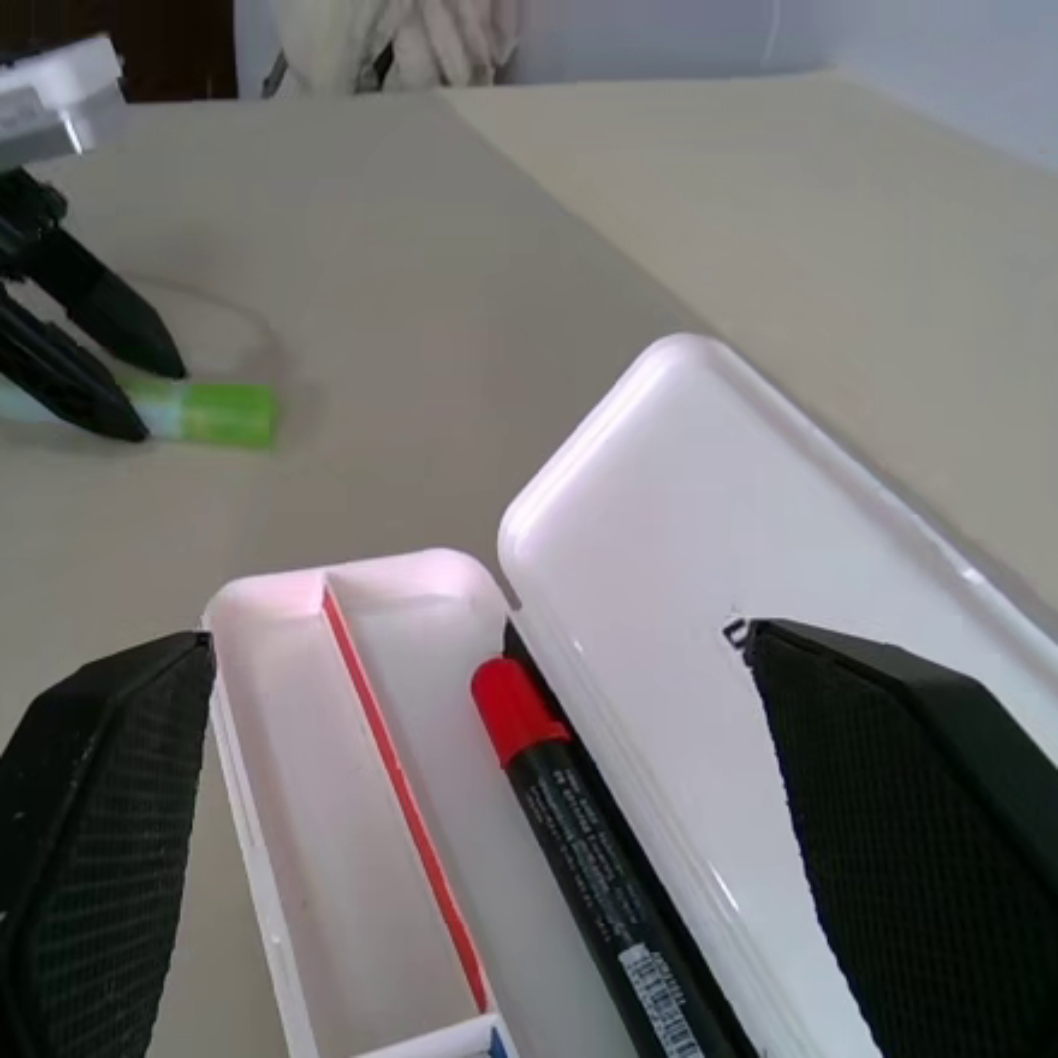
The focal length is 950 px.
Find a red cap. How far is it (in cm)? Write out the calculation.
Location: (515, 720)
Endpoints: (484, 719), (540, 695)
Size in pixels = sqrt((540 - 484)^2 + (719 - 695)^2) = 61 px
Real size: about 1.6 cm
Depth = focal length * real size / size in pixels = 950 * 1.6 / 61 = 24.9 cm
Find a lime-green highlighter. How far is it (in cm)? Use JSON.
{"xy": [179, 409], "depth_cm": 35.9}
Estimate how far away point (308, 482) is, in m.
0.350
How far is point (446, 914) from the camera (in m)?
0.226
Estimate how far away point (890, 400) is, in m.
0.409
